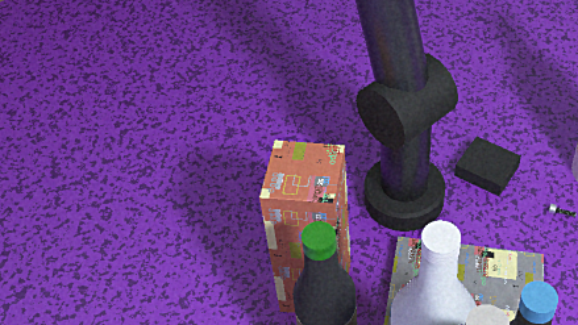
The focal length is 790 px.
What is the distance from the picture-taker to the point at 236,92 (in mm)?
1154

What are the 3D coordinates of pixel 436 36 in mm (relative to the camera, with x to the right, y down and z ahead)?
(228, -196, 1199)

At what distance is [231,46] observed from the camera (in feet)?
4.006

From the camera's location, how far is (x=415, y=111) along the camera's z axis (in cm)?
82.3

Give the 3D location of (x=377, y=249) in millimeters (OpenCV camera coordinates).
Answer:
(107, 105, 958)

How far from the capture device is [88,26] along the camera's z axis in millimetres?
1279

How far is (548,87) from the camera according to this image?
110.7cm

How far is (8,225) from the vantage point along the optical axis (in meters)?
1.034

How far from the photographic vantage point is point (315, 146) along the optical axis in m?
0.791

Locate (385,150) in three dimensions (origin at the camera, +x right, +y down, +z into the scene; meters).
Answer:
(0.111, -0.013, 0.905)

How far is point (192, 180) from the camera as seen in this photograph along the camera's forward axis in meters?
1.054

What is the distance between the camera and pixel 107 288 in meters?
0.960
